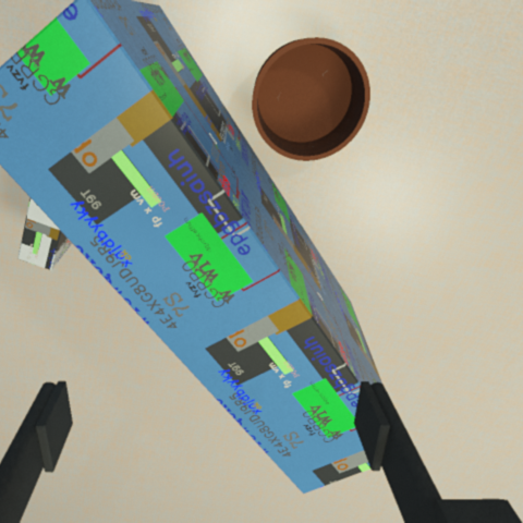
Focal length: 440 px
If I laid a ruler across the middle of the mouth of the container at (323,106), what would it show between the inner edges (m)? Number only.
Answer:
0.057
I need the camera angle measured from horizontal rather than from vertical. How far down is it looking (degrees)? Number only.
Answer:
61
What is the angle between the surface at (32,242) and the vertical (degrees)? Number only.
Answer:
90
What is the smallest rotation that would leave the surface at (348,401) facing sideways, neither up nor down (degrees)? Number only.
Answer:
90
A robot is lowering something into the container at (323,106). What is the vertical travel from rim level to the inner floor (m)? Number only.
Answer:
0.027
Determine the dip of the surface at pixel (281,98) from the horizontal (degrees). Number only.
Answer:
0
